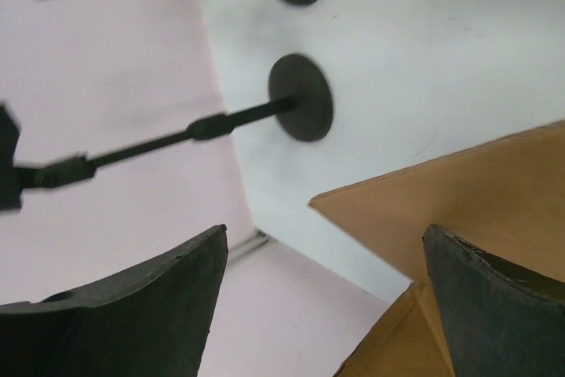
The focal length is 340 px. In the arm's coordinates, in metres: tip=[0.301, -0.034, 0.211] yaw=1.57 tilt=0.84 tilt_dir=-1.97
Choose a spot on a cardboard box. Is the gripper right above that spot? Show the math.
Cardboard box: pixel (547, 194)
Spot straight below the gripper: (506, 116)
Offset right in the picture ≈ 0.067 m
Offset up in the picture ≈ 0.031 m, ignoring height (the point only appears below the landing spot because of the viewpoint)
Picture right, in the arm's axes = (cos(yaw), sin(yaw)) = (cos(1.57), sin(1.57)) = (0.001, 1.000)
Picture up, in the arm's axes = (-sin(yaw), cos(yaw)) = (-1.000, 0.001)
Move = offset right × picture right + offset up × picture up = 0.067 × (0.001, 1.000) + 0.031 × (-1.000, 0.001) = (-0.031, 0.067) m
Goal = tip + move = (0.301, -0.034) + (-0.031, 0.067) = (0.270, 0.033) m
Length of the move = √((-0.031)² + 0.067²) = 0.074 m
Lined up (within 0.02 m)? 0.074 ≥ 0.02, so no
